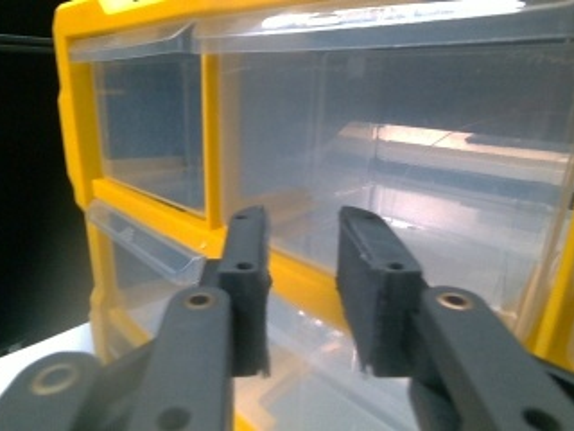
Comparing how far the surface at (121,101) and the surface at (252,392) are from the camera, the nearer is the surface at (252,392).
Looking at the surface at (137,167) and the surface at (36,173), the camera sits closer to the surface at (137,167).
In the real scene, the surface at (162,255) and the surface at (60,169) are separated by 105.7 cm, point to point.
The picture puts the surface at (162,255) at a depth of 18.5 cm.
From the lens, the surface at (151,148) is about 21.5 cm away.
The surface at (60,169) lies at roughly 105.9 cm from the camera.
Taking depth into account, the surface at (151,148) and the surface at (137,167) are 1.8 cm apart.
